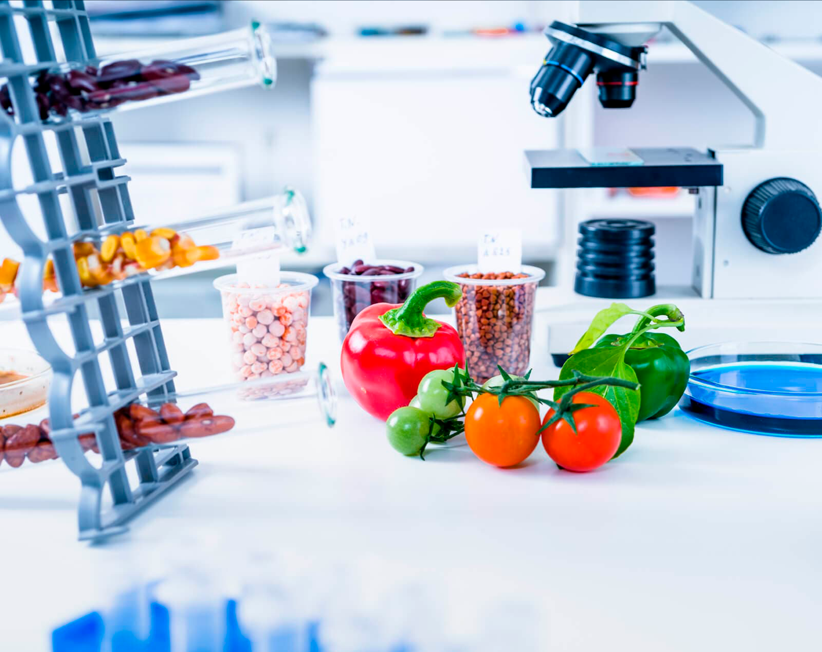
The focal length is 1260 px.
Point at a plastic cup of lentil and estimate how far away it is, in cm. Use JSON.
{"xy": [496, 318], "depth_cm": 86.5}
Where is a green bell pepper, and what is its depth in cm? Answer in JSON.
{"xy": [653, 366], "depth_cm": 78.9}
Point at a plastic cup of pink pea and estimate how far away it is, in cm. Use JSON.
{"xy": [266, 324], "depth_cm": 84.6}
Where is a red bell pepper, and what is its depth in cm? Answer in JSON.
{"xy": [398, 349], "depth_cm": 81.0}
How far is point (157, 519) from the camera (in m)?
0.714
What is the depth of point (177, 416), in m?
0.717
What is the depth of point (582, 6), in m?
0.930
